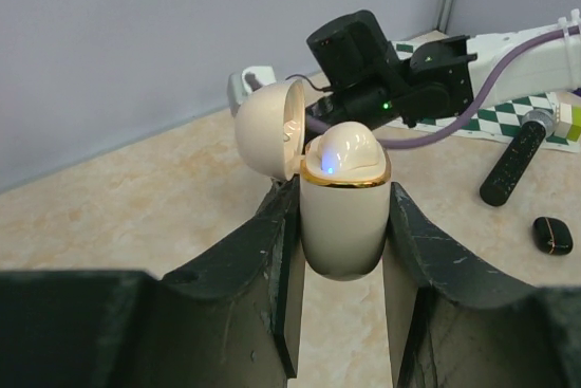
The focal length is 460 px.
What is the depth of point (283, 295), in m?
0.089
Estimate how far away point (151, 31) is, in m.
0.637
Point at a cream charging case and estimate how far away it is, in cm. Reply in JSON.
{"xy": [342, 168], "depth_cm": 10.7}
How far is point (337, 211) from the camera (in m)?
0.105
